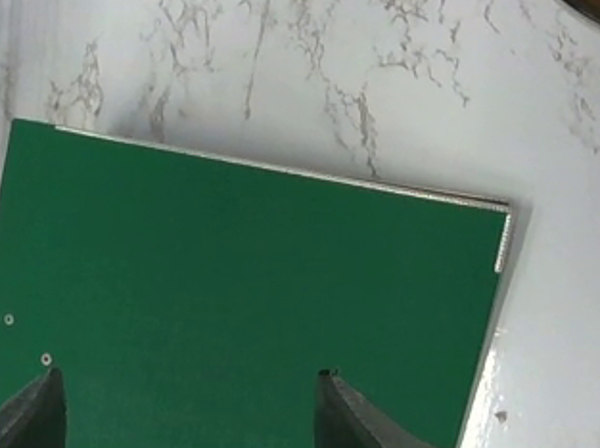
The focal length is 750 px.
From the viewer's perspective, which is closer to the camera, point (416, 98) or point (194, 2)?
point (416, 98)

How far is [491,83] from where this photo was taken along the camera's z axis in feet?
1.150

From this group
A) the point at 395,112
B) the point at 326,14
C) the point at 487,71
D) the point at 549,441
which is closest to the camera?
the point at 549,441

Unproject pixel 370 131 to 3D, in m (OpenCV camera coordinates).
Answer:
(0.034, -0.045, 0.382)

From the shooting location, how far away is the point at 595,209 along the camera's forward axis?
0.318 metres

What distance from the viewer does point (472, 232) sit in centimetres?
33.3

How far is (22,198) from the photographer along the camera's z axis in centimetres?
41.9

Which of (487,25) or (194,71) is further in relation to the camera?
(194,71)

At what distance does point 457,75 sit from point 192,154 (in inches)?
5.22

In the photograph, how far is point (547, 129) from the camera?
1.093ft

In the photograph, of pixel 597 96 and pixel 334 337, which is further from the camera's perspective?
pixel 334 337

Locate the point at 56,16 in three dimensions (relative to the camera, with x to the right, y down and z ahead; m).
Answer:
(-0.181, -0.154, 0.550)

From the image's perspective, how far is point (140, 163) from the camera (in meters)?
0.396

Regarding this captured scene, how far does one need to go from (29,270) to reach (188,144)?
0.397 ft

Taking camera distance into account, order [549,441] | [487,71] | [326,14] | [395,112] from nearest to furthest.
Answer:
1. [549,441]
2. [487,71]
3. [395,112]
4. [326,14]

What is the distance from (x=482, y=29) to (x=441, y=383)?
159 mm

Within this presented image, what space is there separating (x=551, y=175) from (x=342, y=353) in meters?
0.117

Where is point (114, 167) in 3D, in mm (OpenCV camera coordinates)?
(-101, -31, 400)

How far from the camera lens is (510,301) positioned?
1.082 ft

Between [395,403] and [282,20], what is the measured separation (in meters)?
0.217

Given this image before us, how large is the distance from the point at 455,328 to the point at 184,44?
24.7 centimetres

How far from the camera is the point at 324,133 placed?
0.397 meters

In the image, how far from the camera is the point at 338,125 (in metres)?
0.393
